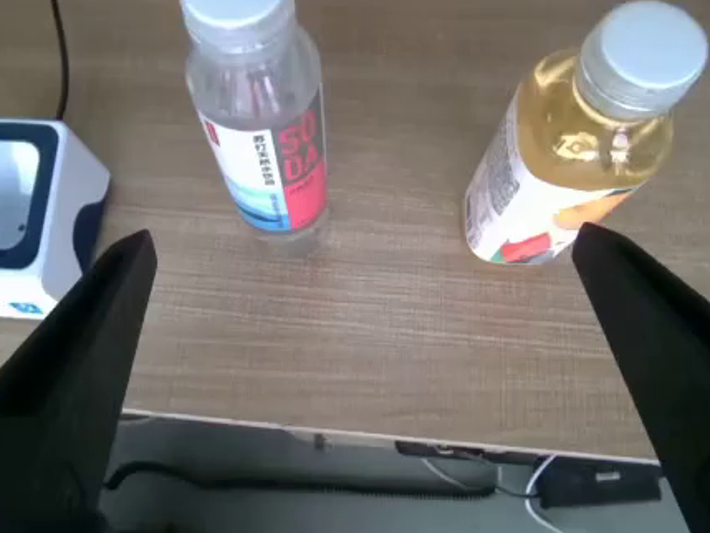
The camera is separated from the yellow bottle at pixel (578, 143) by 208 millimetres.
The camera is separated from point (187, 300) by 350 millimetres.
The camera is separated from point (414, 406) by 328 millimetres.
